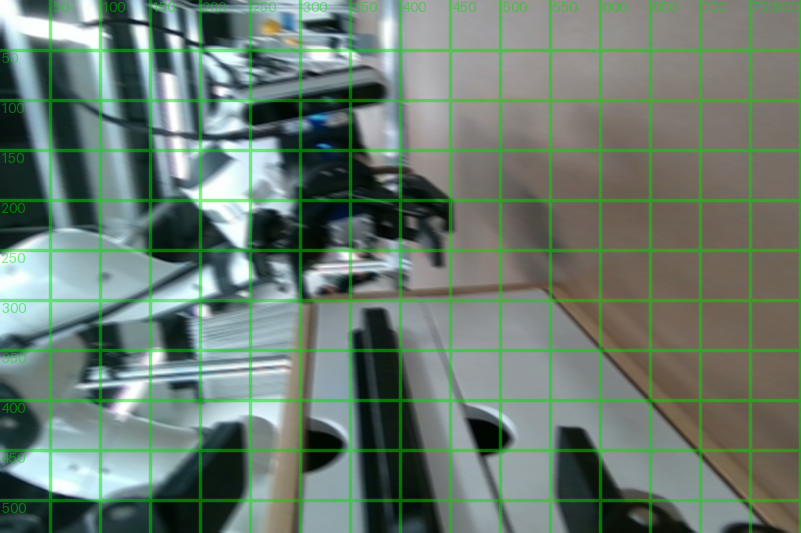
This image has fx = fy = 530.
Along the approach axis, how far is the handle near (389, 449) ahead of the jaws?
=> 31 millimetres
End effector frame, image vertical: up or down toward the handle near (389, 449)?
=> Down
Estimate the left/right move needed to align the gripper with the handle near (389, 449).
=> 8 millimetres to the left
